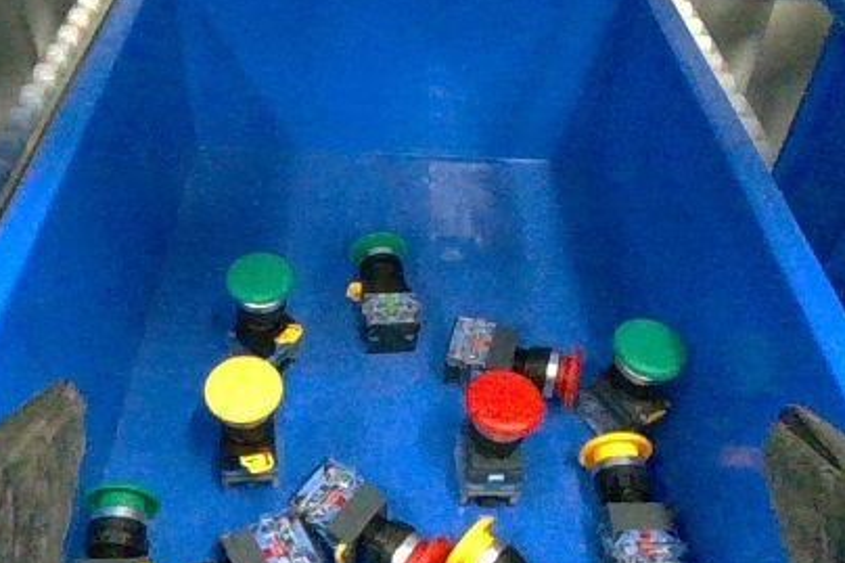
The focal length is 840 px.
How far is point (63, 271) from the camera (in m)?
0.384
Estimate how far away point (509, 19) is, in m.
0.621
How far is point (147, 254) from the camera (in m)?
0.542
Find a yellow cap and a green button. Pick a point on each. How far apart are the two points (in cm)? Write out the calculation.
Yellow cap: at (245, 388), depth ≈ 43.3 cm
Green button: at (649, 348), depth ≈ 44.4 cm
Difference in the image plane ≈ 21.5 cm
Depth difference = 44.4 - 43.3 = 1.1 cm
Distance = √(difference in the image plane² + depth difference²) = √(21.5² + 1.1²) = 21.5 cm
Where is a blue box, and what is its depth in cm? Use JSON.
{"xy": [523, 116], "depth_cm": 66.5}
